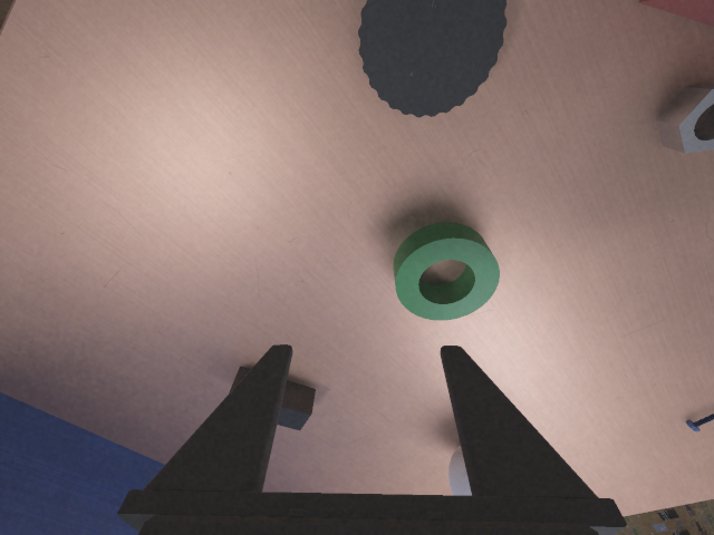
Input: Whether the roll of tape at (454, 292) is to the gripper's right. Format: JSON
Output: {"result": true}
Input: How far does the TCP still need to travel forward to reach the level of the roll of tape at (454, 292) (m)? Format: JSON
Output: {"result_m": 0.064}
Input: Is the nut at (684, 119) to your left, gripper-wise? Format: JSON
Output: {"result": false}
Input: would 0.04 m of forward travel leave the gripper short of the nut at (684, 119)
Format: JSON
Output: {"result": true}
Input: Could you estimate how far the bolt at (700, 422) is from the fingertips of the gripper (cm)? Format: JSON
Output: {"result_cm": 34.2}
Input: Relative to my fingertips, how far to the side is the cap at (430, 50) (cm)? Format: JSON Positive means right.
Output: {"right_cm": 2.3}
